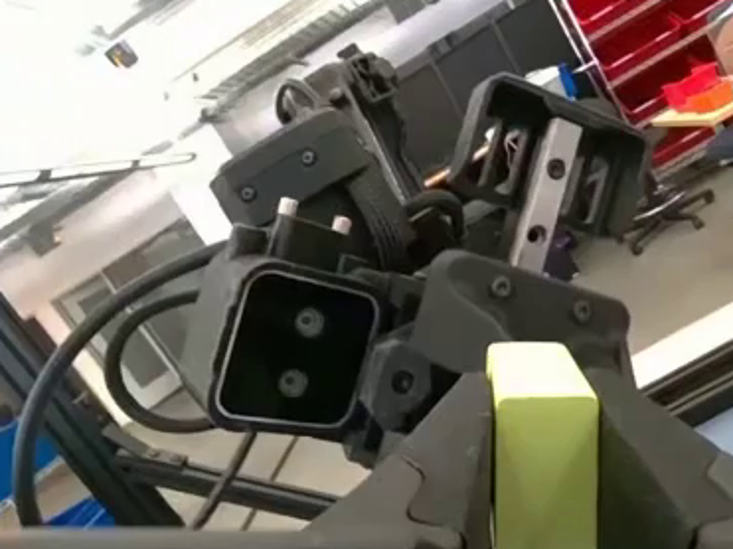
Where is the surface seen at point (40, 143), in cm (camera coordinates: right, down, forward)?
(-198.9, -81.3, 431.8)

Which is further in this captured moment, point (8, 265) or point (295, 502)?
point (8, 265)

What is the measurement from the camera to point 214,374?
0.181 metres

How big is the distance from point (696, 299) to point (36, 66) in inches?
152.78

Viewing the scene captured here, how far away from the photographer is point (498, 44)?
3981 millimetres

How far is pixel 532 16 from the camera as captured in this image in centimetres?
389.5

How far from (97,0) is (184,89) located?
0.702m

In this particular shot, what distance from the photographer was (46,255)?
461.0cm

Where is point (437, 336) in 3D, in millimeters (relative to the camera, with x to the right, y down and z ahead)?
(19, 16, 165)

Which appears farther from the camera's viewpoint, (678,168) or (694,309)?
(678,168)

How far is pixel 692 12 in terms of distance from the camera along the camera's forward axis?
11.250 ft

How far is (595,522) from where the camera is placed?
0.278 ft

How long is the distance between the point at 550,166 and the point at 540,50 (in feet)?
13.295

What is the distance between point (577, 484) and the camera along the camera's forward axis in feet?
0.278

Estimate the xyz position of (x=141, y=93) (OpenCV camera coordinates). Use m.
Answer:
(-1.443, -1.182, 4.469)

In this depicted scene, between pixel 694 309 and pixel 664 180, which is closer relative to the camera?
pixel 694 309

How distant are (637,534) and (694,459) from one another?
0.036 ft

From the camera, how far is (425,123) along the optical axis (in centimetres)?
420.0

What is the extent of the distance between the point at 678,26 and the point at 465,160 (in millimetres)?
3893

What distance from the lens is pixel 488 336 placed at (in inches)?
6.19

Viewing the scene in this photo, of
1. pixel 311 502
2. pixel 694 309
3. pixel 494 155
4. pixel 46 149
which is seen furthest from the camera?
pixel 46 149

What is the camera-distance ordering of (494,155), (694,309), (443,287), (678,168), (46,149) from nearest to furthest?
(443,287), (494,155), (694,309), (678,168), (46,149)

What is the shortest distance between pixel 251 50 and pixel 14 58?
1.349m
